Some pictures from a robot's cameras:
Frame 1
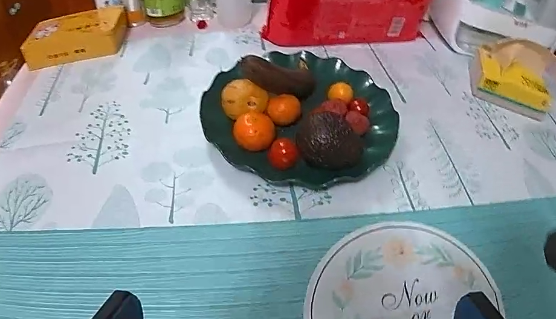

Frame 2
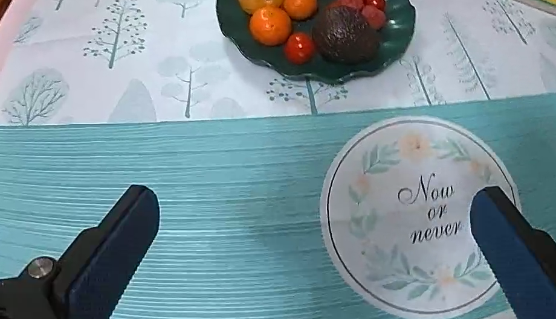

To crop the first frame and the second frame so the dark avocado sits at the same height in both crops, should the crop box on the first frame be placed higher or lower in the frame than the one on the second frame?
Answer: Lower.
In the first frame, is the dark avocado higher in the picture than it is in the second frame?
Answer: No.
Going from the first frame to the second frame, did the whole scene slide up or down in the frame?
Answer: Up.
